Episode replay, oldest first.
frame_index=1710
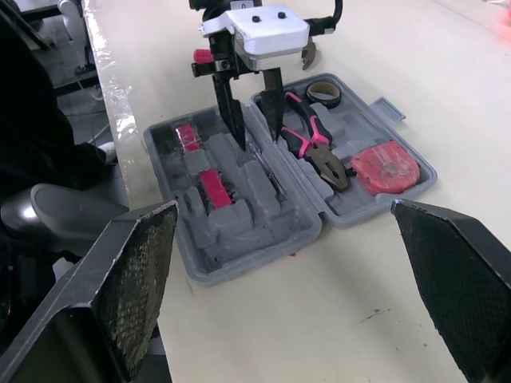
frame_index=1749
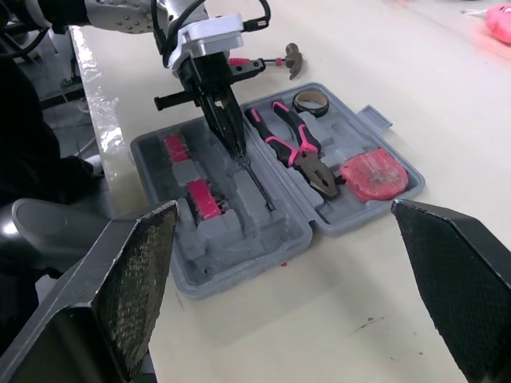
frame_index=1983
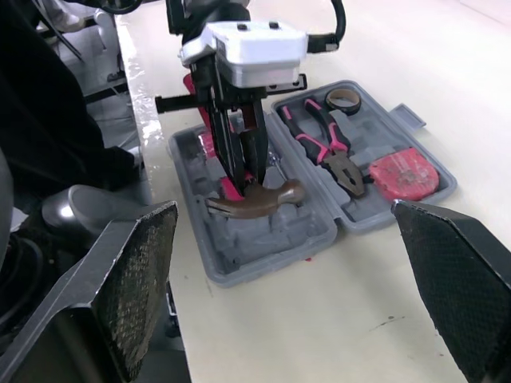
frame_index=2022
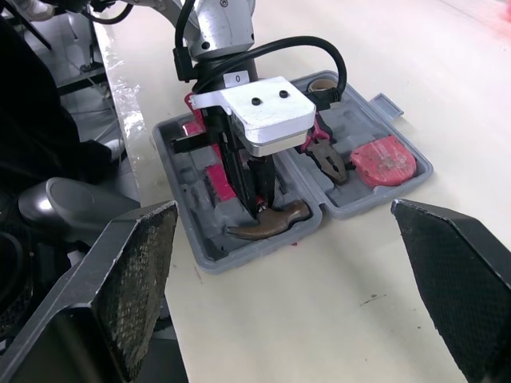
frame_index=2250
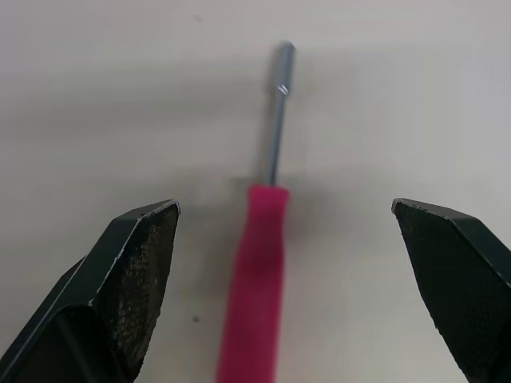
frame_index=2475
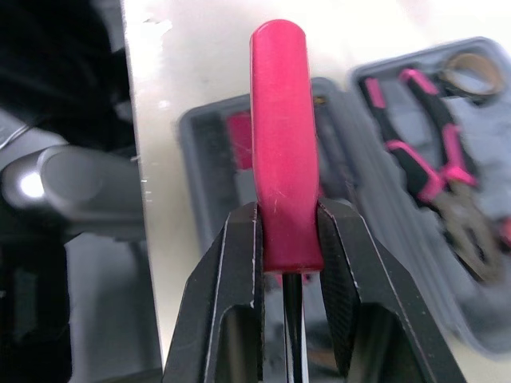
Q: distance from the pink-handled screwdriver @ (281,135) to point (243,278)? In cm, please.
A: 5 cm
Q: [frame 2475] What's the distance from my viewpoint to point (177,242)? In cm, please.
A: The camera is 21 cm from point (177,242).
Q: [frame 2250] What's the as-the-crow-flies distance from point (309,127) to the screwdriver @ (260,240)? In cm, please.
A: About 6 cm.
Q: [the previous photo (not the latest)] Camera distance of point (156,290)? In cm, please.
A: Looks like 8 cm.
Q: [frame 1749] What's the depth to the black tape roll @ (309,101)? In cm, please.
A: Roughly 38 cm.
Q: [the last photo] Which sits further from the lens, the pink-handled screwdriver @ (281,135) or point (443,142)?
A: Looks like point (443,142).
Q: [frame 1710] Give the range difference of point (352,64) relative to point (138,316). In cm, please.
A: By about 35 cm.
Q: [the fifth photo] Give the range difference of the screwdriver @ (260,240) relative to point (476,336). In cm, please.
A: Approximately 5 cm.
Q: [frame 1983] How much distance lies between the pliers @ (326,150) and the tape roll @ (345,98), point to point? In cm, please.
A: ~10 cm
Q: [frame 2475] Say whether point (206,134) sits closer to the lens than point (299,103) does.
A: no
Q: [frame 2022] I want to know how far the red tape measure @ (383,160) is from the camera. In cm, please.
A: 30 cm, roughly.
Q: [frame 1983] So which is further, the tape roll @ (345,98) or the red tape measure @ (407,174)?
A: It's the tape roll.
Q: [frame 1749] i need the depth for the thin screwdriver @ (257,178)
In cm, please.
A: 30 cm, roughly.
